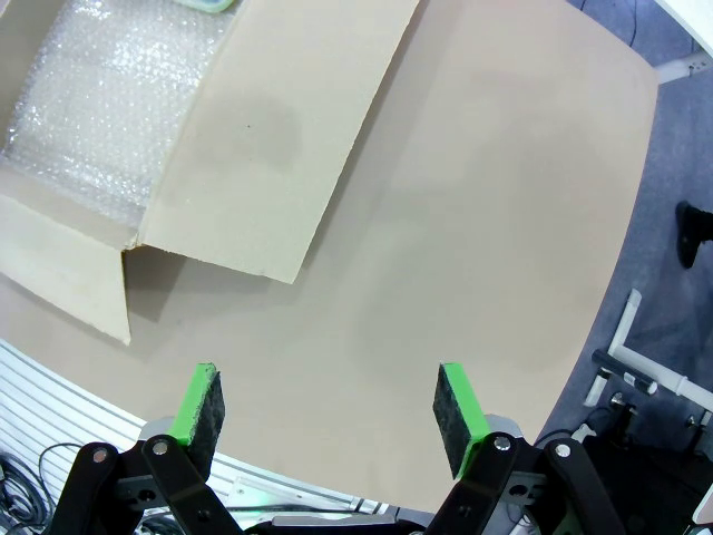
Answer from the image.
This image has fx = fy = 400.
Input: Which is farther out, the spot at pixel (246, 247) or the spot at pixel (537, 252)?
Options: the spot at pixel (537, 252) | the spot at pixel (246, 247)
Output: the spot at pixel (537, 252)
Input: The spot at pixel (298, 269) closer than 5 inches to the lens?
Options: No | Yes
Output: No
Input: What distance separates the spot at pixel (204, 280) from the camera?
Options: 8.6 inches | 5.4 inches | 13.9 inches | 3.4 inches
Output: 13.9 inches
Input: Distance of the spot at pixel (164, 282) from the lens?
Options: 23.8 inches | 41.0 inches | 8.0 inches | 13.8 inches
Output: 13.8 inches
Input: how far away is the spot at pixel (305, 415) from the camera in this shot
Options: 33.6 inches | 22.4 inches | 14.9 inches
Output: 14.9 inches
Input: Can you tell how far the spot at pixel (302, 183) is from the camera?
Options: 24.8 inches | 11.9 inches
Output: 11.9 inches
Input: Tell me how far it is between the spot at pixel (246, 247) and the spot at pixel (305, 415).
Options: 12.1 inches | 7.1 inches
Output: 7.1 inches
